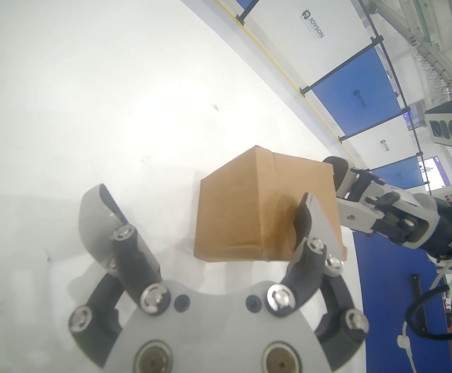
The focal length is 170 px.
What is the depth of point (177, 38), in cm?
22.8
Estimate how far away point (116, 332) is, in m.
0.06
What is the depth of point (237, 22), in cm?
216.4
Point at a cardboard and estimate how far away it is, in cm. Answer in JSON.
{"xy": [250, 200], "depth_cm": 11.4}
